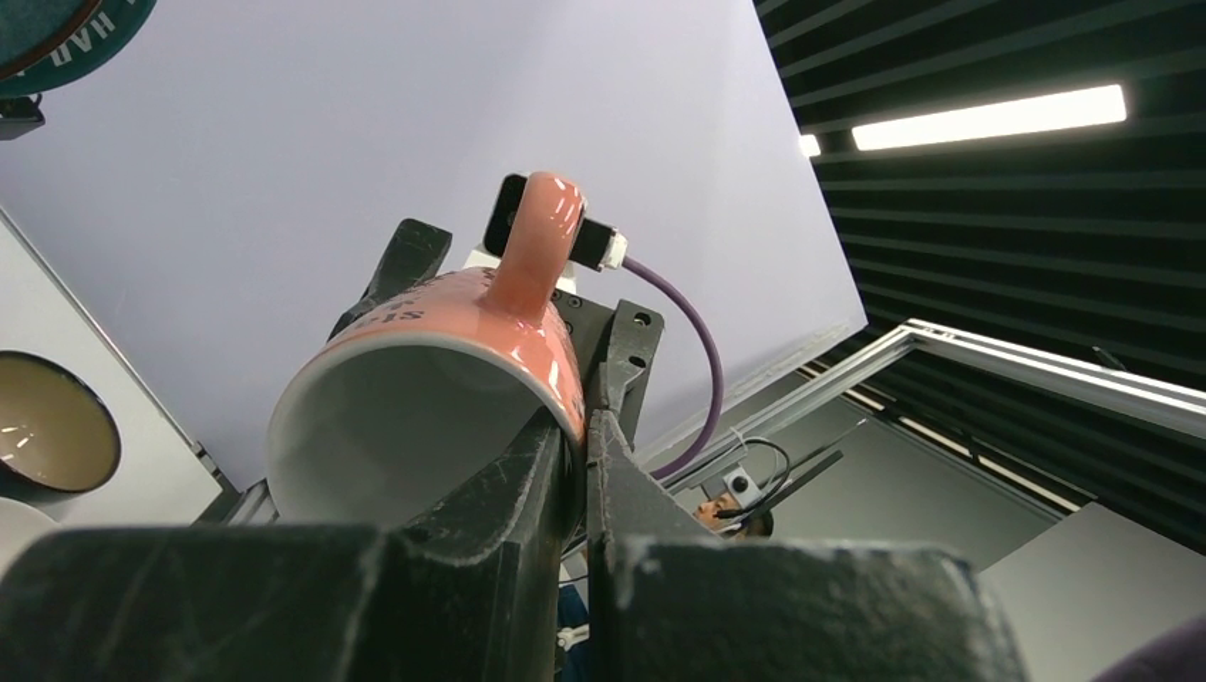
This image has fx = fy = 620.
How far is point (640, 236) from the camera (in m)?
0.865
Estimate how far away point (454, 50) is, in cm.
76.0
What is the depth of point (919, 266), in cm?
330.4
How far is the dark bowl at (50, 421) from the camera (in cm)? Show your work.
Physical size ≈ 10.4 cm
Opposite edges: (60, 367), (60, 492)
Apparent size = 492 − 367 = 125 px
Distance from the camera = focal length × physical size / apparent size = 620 × 10.4 / 125 = 51.6 cm
